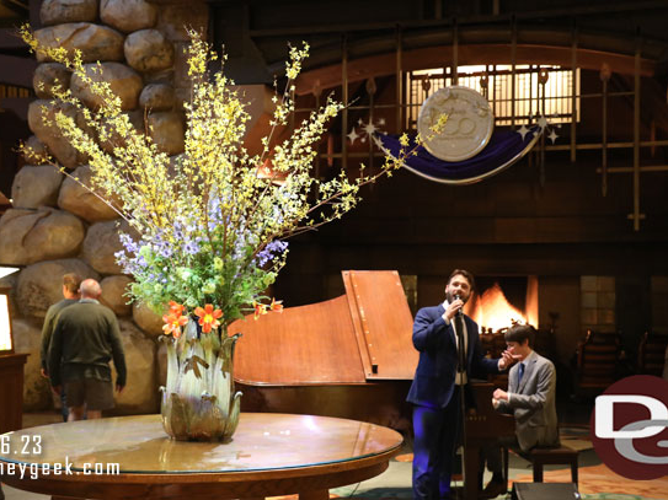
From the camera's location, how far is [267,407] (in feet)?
17.0

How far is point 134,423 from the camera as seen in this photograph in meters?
3.54

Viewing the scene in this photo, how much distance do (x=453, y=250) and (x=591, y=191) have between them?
1.97 metres

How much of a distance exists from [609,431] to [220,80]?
4126mm

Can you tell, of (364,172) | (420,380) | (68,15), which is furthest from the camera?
(364,172)

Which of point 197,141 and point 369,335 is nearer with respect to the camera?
point 197,141

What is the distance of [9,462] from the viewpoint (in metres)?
2.64

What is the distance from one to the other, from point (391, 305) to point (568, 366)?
6.48 m

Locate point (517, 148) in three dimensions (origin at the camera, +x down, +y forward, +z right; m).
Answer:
(-0.91, 7.84, 1.64)

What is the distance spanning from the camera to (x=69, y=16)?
9.05m

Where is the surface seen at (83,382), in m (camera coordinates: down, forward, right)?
(0.89, 5.90, -1.69)

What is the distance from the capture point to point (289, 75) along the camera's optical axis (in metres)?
3.14

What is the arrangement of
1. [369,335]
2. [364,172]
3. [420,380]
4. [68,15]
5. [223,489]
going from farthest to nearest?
[364,172]
[68,15]
[369,335]
[420,380]
[223,489]

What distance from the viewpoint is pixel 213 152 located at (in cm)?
295

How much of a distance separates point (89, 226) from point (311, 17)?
3.14 m

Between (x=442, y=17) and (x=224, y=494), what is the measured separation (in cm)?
662

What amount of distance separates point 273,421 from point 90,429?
0.73m

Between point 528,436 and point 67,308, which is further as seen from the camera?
point 67,308

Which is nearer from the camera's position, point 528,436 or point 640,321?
point 528,436

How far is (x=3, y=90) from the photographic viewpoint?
12897mm

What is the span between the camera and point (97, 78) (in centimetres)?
871

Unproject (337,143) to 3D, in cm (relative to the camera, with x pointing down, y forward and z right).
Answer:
(-143, 1174, 5)

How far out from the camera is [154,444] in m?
3.01
